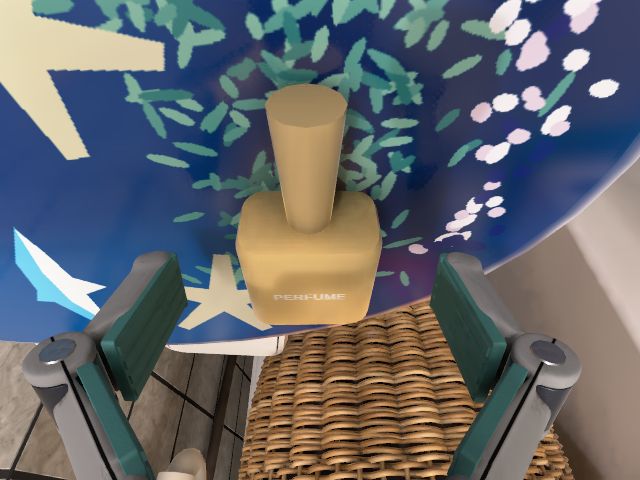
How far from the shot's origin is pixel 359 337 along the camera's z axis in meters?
0.525

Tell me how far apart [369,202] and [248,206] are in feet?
0.148

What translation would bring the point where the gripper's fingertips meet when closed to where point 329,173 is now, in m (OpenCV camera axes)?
(0.007, -0.034, -0.030)

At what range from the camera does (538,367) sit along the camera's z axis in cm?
8.5

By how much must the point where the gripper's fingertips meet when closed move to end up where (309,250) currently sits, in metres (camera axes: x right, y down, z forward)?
(0.001, -0.011, -0.014)

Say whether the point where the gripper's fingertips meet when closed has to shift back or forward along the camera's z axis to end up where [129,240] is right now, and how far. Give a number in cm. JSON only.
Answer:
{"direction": "forward", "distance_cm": 2.8}

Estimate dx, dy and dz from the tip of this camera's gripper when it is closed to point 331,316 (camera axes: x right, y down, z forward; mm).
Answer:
(9, 18, 17)

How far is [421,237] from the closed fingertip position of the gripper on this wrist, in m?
0.058

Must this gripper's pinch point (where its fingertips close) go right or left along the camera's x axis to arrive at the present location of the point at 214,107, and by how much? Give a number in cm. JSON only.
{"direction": "left", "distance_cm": 2.9}

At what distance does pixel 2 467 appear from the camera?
333 mm

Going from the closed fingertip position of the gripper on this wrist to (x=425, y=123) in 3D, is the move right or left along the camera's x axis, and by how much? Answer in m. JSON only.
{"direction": "right", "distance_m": 0.038}

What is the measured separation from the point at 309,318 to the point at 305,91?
0.301ft

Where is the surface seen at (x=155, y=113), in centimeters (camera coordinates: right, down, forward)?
(-5.2, -4.0, 11.4)

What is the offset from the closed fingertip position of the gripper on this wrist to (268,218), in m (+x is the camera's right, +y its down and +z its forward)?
(-0.014, -0.023, -0.006)

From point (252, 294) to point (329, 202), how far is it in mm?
51

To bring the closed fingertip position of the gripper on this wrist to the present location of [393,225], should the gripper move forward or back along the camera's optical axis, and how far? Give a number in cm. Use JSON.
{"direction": "forward", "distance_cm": 2.0}

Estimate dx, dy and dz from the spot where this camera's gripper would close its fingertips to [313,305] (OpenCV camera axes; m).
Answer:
(0.002, 0.012, 0.010)

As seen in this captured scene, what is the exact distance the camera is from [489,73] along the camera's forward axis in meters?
0.105

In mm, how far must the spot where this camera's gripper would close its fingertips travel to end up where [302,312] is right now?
21

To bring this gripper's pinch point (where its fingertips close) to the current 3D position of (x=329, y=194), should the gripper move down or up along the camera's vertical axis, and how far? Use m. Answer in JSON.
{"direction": "up", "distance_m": 0.029}
